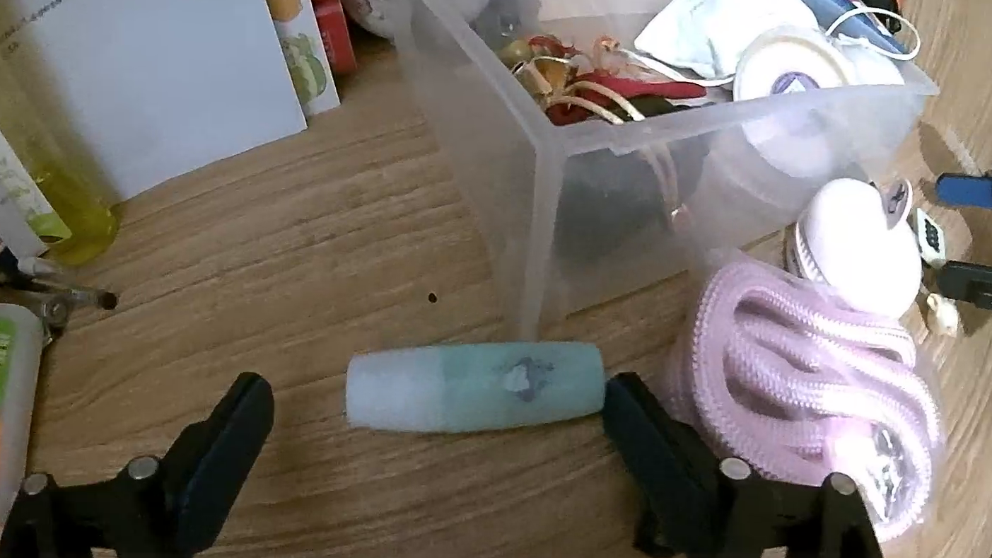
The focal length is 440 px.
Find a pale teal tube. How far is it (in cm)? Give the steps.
Location: (474, 387)
Edge pixels: (473, 343), (477, 431)
Size in the image = √((477 − 473)² + (431 − 343)²) = 88 px
Physical size ≈ 2.4 cm
Distance = focal length × physical size ÷ size in the image = 440 × 2.4 ÷ 88 = 12.0 cm
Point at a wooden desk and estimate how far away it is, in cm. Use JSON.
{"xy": [332, 239], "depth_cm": 16.4}
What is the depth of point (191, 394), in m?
0.129
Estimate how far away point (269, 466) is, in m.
0.113
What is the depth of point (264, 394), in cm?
10.4
